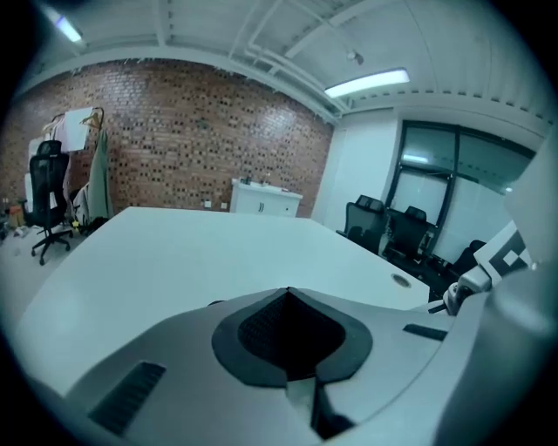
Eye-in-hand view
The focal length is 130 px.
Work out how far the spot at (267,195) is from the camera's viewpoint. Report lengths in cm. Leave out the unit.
172.2
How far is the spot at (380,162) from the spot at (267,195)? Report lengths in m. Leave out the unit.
1.809
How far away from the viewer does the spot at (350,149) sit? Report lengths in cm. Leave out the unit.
209.5
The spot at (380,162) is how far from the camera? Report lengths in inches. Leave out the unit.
66.0
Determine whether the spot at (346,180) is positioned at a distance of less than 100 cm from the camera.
No
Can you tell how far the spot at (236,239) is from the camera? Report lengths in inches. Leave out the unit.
12.6
